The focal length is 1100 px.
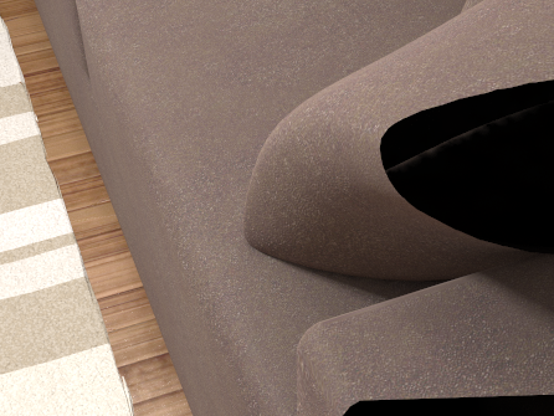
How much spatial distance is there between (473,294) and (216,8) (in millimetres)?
875

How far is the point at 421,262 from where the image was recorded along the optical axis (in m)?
1.12

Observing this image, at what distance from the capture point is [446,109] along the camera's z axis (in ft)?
4.49

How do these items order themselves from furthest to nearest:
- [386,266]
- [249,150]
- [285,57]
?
[285,57] → [249,150] → [386,266]

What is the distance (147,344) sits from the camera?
6.34 feet

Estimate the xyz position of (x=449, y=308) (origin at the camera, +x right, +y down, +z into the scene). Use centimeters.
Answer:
(15, 9, 94)

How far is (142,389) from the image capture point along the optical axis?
186 cm

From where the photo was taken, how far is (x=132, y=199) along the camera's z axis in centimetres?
168

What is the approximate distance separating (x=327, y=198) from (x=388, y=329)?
0.59 feet

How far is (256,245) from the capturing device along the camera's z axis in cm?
128

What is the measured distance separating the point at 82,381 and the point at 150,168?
0.56 m

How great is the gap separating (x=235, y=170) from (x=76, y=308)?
27.9 inches

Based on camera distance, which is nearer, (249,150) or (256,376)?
(256,376)

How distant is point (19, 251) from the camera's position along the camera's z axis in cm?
212

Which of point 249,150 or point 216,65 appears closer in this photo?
point 249,150

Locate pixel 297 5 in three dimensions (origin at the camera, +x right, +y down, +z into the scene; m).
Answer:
(0.03, -0.31, 1.67)

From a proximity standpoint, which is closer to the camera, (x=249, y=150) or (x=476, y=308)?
(x=476, y=308)

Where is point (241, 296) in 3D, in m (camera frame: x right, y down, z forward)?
(-0.04, 0.10, 1.25)

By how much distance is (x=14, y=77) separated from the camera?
8.41 feet

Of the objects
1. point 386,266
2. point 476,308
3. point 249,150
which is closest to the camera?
point 476,308

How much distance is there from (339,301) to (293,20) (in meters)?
0.56

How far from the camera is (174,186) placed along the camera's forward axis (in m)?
1.40

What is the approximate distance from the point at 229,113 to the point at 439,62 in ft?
1.91
